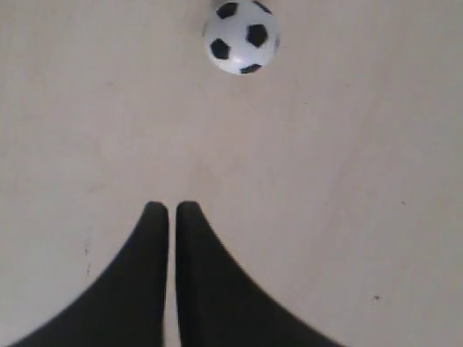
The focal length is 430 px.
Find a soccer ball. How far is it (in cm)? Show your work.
Pixel: (242, 39)
Edges: (208, 52), (275, 19)
Size in pixels = sqrt((275 - 208)**2 + (52 - 19)**2) = 75 px
Real size ~ 3.2 cm
Distance from the camera = focal length * real size / size in pixels = 430 * 3.2 / 75 = 18.3 cm
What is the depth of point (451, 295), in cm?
34.6
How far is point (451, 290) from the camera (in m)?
0.34
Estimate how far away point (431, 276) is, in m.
0.33
